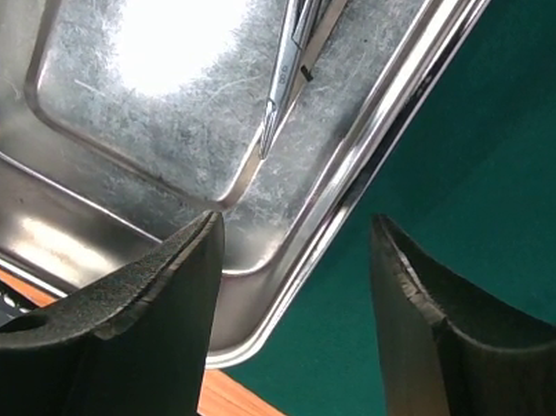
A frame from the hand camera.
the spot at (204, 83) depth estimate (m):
0.19
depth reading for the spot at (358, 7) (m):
0.17
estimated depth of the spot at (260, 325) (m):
0.19
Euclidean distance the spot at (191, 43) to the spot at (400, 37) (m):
0.07
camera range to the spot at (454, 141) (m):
0.18
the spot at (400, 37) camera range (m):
0.17
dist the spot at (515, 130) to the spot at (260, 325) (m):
0.11
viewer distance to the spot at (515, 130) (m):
0.18
